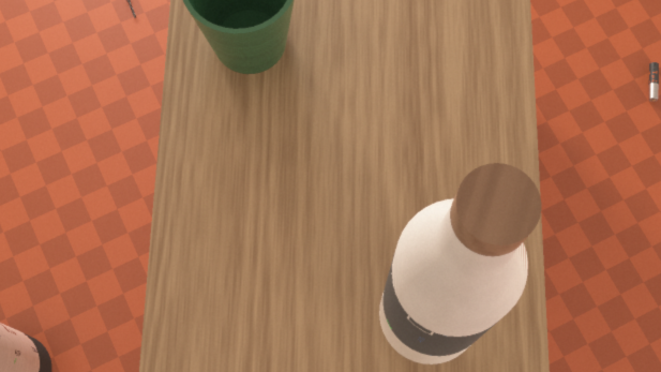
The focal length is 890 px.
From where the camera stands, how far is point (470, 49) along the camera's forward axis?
0.581 meters

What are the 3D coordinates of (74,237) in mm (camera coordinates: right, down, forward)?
(-267, 54, 935)

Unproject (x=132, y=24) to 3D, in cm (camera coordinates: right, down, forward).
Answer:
(-22.3, -18.2, 101.1)

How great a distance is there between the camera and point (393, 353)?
1.711 feet

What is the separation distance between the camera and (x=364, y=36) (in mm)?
584

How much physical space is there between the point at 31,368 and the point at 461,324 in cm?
57.1

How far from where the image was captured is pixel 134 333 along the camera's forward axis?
0.905 meters

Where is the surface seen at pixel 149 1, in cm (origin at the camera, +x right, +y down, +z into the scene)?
(-20.6, -21.0, 101.9)

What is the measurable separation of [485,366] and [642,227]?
0.487 m

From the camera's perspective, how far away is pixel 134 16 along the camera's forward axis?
1.009 metres

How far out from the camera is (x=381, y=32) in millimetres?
585

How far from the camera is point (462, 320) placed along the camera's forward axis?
0.381 metres

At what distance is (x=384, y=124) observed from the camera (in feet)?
1.854

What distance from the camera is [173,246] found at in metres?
0.541
